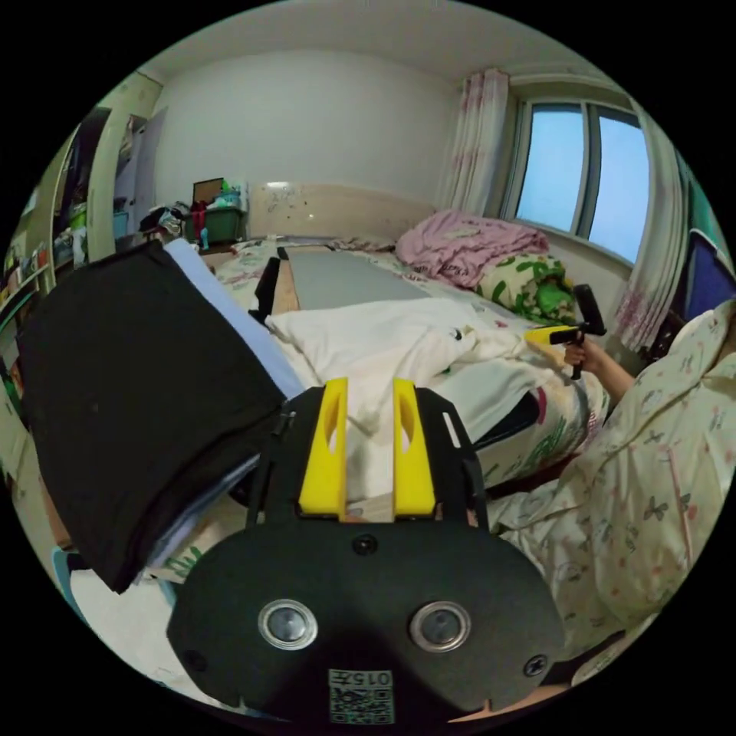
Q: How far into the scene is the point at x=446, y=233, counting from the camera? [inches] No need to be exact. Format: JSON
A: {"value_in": 56}
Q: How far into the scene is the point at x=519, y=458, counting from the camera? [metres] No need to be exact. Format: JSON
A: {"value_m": 0.41}
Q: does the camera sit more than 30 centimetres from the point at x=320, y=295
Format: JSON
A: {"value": true}
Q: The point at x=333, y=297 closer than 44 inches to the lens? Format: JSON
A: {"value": true}
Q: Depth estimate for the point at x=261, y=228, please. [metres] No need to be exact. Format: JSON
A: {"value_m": 2.01}
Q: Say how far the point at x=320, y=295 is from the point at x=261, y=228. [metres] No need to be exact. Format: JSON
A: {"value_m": 2.30}
